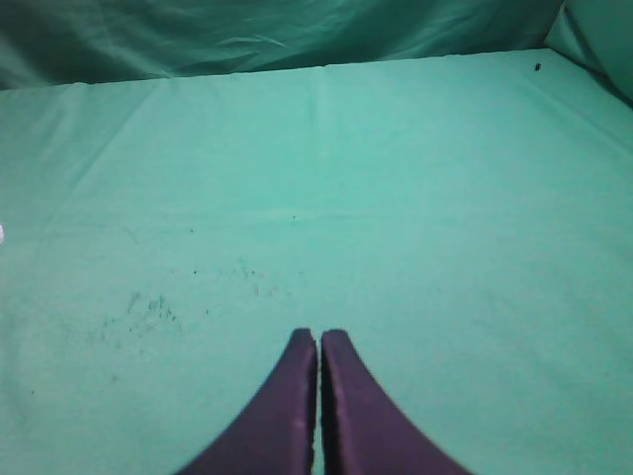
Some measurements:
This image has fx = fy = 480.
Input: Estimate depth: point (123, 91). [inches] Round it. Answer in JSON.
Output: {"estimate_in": 25}
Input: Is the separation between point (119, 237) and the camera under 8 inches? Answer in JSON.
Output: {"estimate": false}
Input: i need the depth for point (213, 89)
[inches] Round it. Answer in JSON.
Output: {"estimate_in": 24}
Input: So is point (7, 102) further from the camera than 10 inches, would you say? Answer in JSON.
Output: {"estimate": true}
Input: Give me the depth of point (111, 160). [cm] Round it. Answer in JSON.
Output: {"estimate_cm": 49}
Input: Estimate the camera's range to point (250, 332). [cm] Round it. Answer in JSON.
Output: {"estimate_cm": 30}
